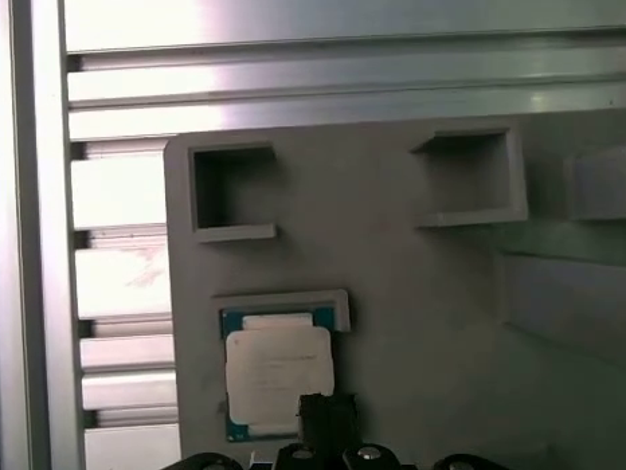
camera depth of the point at (276, 353) ... 22 cm
the point at (198, 414) z-depth ... 23 cm
true distance the point at (30, 382) to the point at (615, 251) ... 27 cm
depth at the point at (85, 8) ... 23 cm
the point at (69, 50) depth ... 23 cm
